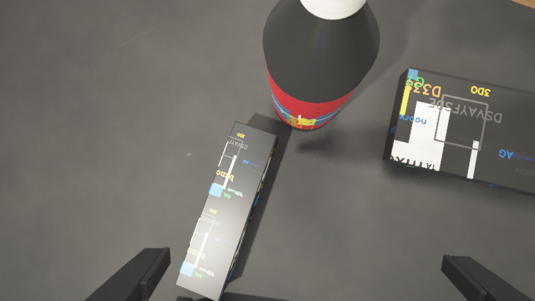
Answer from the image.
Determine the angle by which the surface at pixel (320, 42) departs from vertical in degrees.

29

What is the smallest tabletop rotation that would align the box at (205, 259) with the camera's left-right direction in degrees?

71

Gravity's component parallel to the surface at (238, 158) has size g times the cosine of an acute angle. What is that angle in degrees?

90

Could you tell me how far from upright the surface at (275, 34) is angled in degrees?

29

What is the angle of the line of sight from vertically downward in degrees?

7

